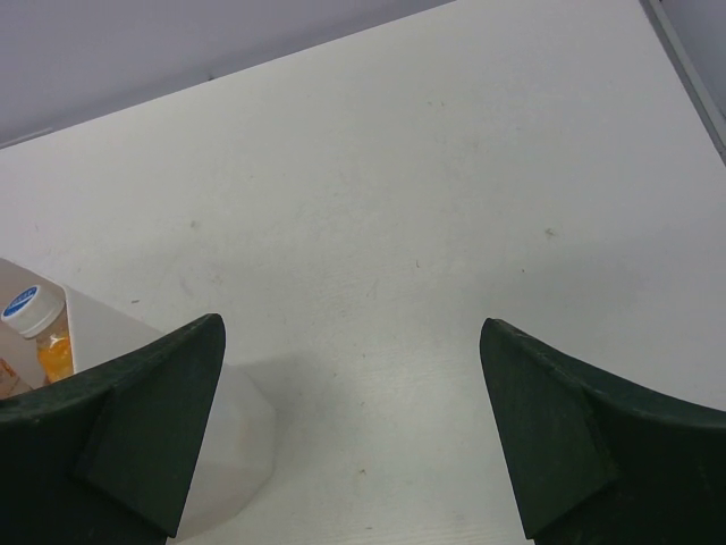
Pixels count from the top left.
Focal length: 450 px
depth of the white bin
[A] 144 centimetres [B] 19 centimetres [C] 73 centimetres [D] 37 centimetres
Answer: D
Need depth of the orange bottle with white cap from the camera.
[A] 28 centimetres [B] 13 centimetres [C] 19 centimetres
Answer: A
